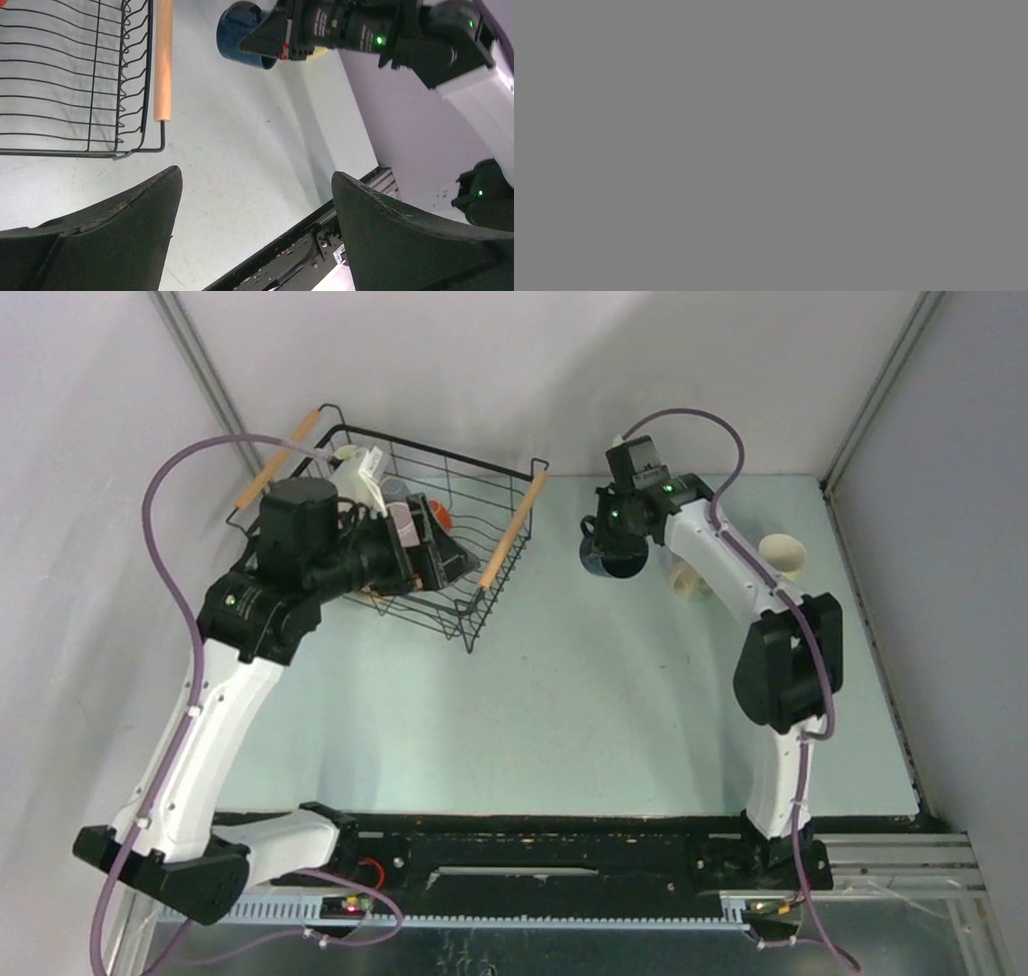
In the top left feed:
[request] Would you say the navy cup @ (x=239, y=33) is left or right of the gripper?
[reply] left
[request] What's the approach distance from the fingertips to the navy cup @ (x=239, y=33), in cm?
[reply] 30 cm
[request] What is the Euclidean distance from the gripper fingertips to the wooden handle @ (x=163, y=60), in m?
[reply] 0.22 m
